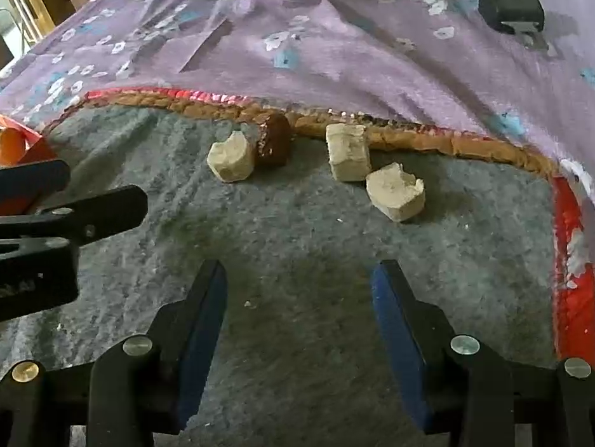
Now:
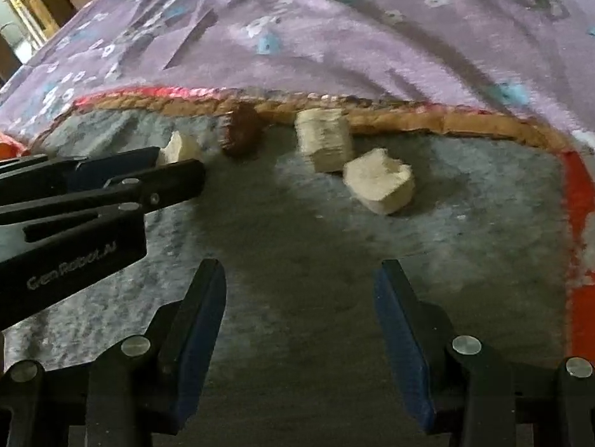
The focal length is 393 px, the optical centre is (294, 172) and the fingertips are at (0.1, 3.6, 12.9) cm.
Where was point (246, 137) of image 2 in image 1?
[274, 144]
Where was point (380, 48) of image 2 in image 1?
[394, 73]
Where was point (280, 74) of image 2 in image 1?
[301, 88]
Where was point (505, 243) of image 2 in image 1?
[503, 250]
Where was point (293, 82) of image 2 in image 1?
[313, 97]
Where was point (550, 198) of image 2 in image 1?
[542, 214]
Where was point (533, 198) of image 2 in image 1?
[527, 214]
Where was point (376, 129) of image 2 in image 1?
[394, 146]
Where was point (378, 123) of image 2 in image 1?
[395, 141]
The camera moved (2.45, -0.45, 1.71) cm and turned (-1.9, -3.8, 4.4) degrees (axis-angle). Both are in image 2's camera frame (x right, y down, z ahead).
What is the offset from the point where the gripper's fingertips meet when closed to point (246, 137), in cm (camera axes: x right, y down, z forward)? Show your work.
Match in image 1: (274, 144)
Lens distortion: small
Without the rotation = (274, 144) rotated by (1.9, 3.8, -4.4) degrees = (297, 132)
Shift in x = 297 - 246 = 51 px
Pixels from centre = 297 - 294 = 3 px
Depth = (focal length * move right - pixels from centre * move ahead) / shift = (393 * 2.45 - 3 * 1.71) / 51 = (962.85 - 5.13) / 51 = 957.72 / 51 = 18.8 cm
Right of the camera = (x - centre x) * depth / focal length = (246 - 294) * 18.8 / 393 = -2.3 cm
Down from the camera = (y - centre y) * depth / focal length = (137 - 172) * 18.8 / 393 = -1.7 cm
From the fingertips = (right, down, depth) - fingertips = (-2.3, -1.7, 18.8) - (0.1, 3.6, 12.9) = (-2.4, -5.3, 5.9) cm
Between the fingers? no
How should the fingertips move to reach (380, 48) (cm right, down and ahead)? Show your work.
Match in image 1: (394, 73)
Lens distortion: small
Without the rotation = (394, 73) rotated by (1.9, 3.8, -4.4) degrees = (415, 48)
Shift in x = 415 - 380 = 35 px
Pixels from centre = 415 - 294 = 121 px
Depth = (focal length * move right - pixels from centre * move ahead) / shift = (393 * 2.45 - 121 * 1.71) / 35 = (962.85 - 206.91) / 35 = 755.94 / 35 = 21.6 cm
Right of the camera ≈ 5.0 cm
Down from the camera ≈ -7.2 cm
From the fingertips = (right, down, depth) - fingertips = (5.0, -7.2, 21.6) - (0.1, 3.6, 12.9) = (4.9, -10.8, 8.7) cm
Between the fingers? no
